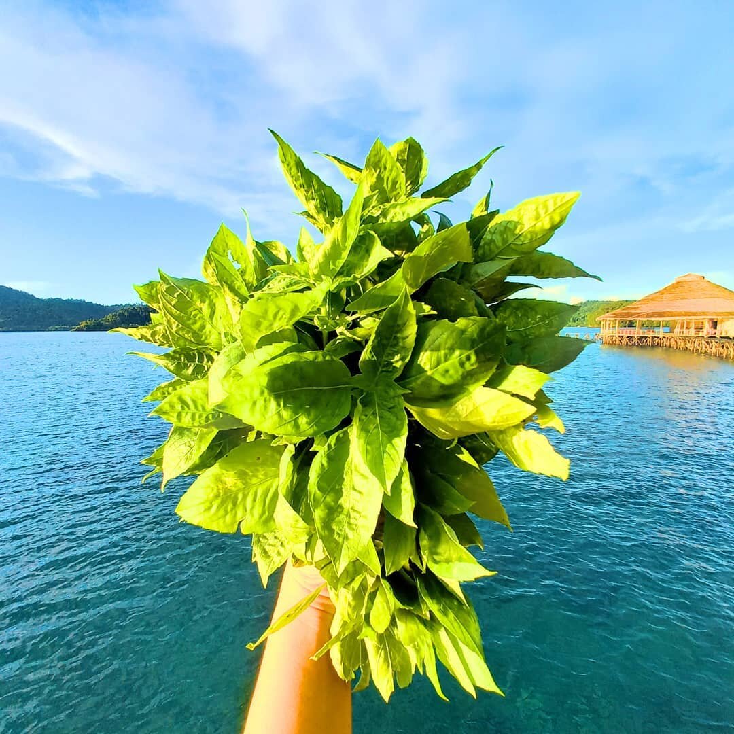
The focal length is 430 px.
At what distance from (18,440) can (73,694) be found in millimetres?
11432

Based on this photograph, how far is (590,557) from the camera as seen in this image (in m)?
7.56

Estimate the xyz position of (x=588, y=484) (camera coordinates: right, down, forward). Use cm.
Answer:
(532, 281, 1036)

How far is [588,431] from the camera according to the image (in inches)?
568

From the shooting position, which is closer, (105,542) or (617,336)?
(105,542)

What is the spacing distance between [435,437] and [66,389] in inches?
1061

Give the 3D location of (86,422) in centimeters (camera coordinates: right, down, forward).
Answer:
(-1016, 201, 1566)

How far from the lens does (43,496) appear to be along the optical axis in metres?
9.77

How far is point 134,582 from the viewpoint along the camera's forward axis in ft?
22.7

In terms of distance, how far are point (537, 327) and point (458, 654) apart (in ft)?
1.49

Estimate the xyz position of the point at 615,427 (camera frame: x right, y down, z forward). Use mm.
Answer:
(8509, 2084, 14812)

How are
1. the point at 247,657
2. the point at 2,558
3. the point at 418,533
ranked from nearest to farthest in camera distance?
1. the point at 418,533
2. the point at 247,657
3. the point at 2,558

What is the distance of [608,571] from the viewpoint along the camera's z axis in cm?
719

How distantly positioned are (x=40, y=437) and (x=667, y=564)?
17.0 m

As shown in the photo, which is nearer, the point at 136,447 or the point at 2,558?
the point at 2,558

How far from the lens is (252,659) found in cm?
566

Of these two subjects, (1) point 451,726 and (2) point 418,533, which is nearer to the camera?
(2) point 418,533

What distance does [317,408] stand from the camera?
17.5 inches

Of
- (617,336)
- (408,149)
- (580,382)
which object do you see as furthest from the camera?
(617,336)

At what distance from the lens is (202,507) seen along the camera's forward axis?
52 centimetres

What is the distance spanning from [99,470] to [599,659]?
37.3ft

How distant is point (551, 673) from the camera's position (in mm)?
5371

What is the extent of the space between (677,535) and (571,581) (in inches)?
112
